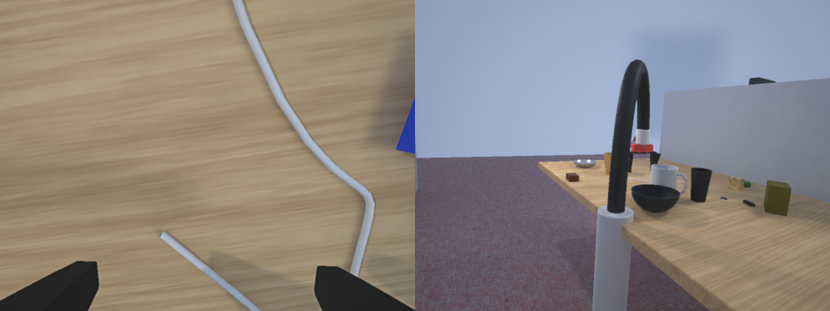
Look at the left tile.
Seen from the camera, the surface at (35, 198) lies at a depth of one hundred forty-one millimetres.
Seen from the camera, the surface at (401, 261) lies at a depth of one hundred fifty-six millimetres.
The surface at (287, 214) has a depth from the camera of one hundred forty-seven millimetres.
